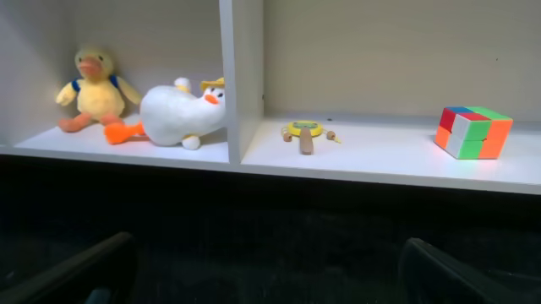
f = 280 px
How far should you strafe to line up with the multicoloured cube @ (474, 127), in millimeters? No need to be exact.
229 millimetres right
In the approach direction, what's the distance between the fingertips and the multicoloured cube @ (474, 127), in millimeters? No need to be exact.
about 225 millimetres
